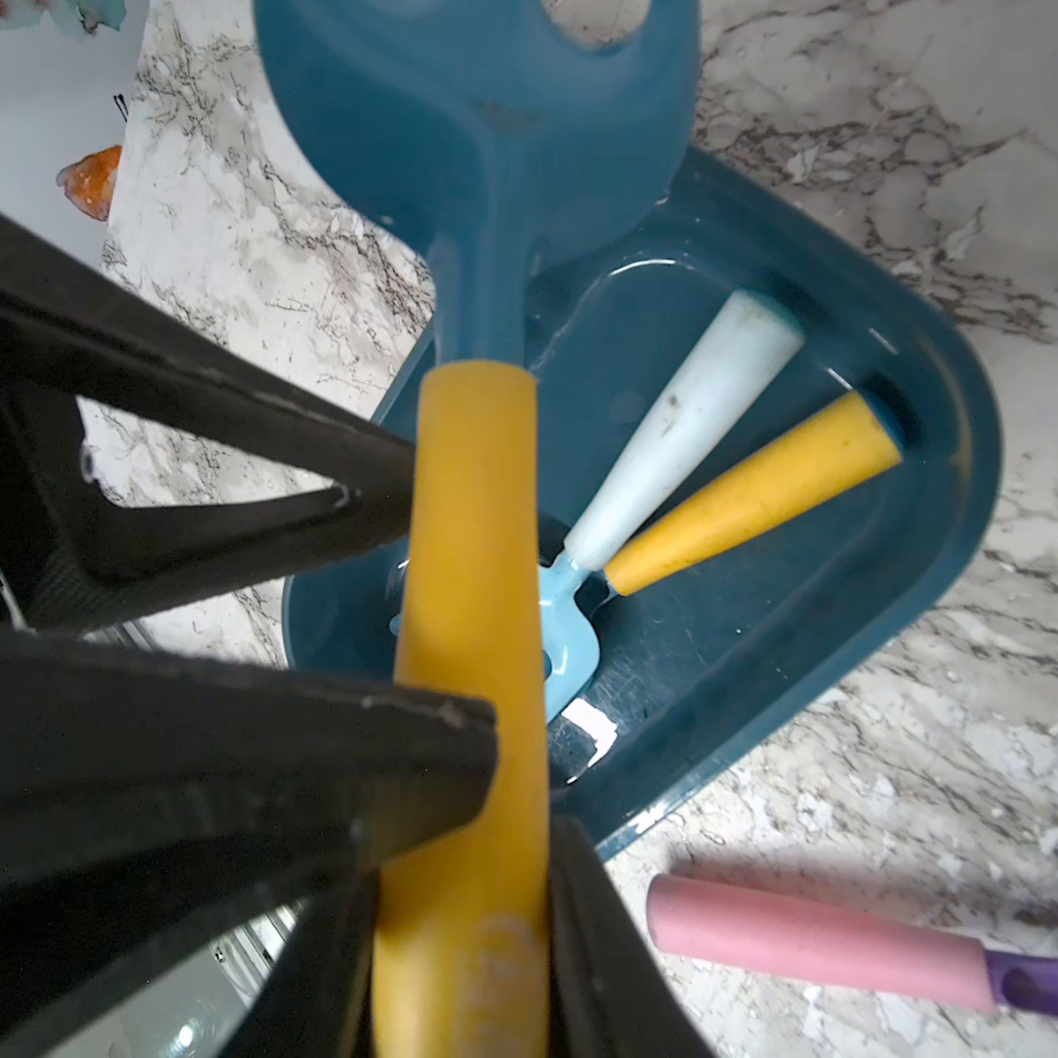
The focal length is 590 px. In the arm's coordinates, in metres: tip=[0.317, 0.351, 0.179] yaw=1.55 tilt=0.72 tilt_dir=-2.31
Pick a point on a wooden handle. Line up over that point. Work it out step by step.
Wooden handle: pixel (837, 450)
Where the gripper would land: (691, 661)
Error right in the image: about 0.047 m
Error up in the image: about 0.071 m
Image right, in the arm's axes = (cos(yaw), sin(yaw)) = (cos(1.55), sin(1.55)) = (0.021, 1.000)
Image up, in the arm's axes = (-sin(yaw), cos(yaw)) = (-1.000, 0.021)
Move = error right * image right + error up * image up = 0.047 * (0.021, 1.000) + 0.071 * (-1.000, 0.021) = (-0.070, 0.048) m
New position = tip + move = (0.317, 0.351) + (-0.070, 0.048) = (0.247, 0.399) m
Distance to move = sqrt((-0.070)^2 + 0.048^2) = 0.085 m
Already lined up (within 0.02 m)? 0.085 >= 0.02, so no
